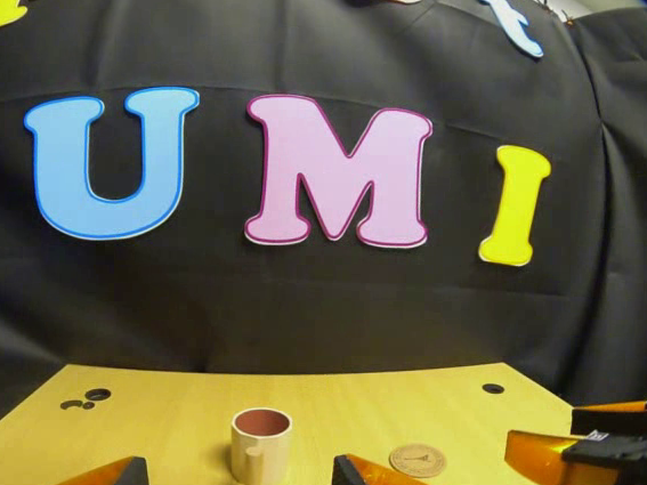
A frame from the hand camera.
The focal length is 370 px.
Point (260, 473) or point (37, 209): which one is nearer the camera? Tell me briefly.
Between point (260, 473) and point (37, 209), the one closer to the camera is point (260, 473).
Point (363, 224) or point (322, 425): which one is nearer the camera? Tell me briefly.
Between point (363, 224) and point (322, 425), the one closer to the camera is point (322, 425).
Has point (239, 127) got more than 1100 mm of space between it and the camera? Reply YES or NO.
NO.
So how far away from us is point (348, 422) in this picture? Tell me briefly.
Point (348, 422) appears at a camera distance of 555 mm.
